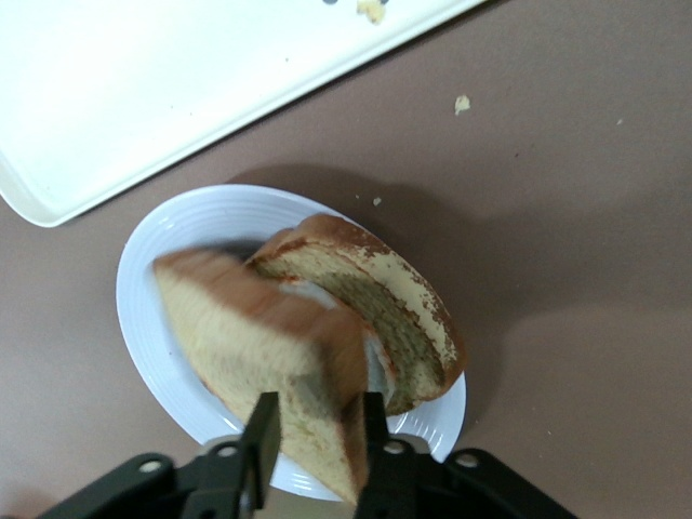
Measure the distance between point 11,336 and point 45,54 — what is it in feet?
0.876

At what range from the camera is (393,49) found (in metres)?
0.179

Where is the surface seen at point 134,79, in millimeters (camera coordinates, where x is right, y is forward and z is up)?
(-115, 222, 98)

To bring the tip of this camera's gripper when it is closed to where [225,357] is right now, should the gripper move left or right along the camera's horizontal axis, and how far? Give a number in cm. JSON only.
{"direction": "left", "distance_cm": 4.0}

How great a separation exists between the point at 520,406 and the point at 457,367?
0.279 feet

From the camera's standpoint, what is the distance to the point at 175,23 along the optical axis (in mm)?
202

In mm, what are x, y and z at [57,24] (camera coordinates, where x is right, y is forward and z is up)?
(-157, 224, 128)

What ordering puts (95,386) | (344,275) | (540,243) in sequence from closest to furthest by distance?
1. (344,275)
2. (540,243)
3. (95,386)

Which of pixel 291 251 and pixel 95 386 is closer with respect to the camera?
pixel 291 251

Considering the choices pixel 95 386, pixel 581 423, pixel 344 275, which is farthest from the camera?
pixel 95 386

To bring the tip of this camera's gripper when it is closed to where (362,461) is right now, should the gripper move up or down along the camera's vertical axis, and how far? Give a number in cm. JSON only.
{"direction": "down", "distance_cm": 2.0}

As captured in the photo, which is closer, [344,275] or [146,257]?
[344,275]

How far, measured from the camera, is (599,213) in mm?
180

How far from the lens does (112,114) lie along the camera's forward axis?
23.6 cm

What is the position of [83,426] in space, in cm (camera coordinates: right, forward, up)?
(-25.4, 39.7, -15.9)

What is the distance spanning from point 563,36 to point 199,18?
0.528 ft

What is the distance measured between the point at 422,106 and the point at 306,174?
2.65 inches

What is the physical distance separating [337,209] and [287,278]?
55 mm

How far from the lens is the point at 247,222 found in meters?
0.201

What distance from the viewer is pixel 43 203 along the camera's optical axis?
0.286 m

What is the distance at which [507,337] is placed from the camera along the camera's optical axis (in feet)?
0.716

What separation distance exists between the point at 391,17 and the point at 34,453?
0.555 metres

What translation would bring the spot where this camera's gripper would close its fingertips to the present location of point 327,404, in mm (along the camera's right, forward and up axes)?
(3, -10, 7)

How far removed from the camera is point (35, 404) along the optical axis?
0.410 m

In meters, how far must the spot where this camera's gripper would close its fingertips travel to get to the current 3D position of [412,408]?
0.052

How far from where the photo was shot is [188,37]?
203 mm

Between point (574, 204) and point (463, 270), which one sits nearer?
point (574, 204)
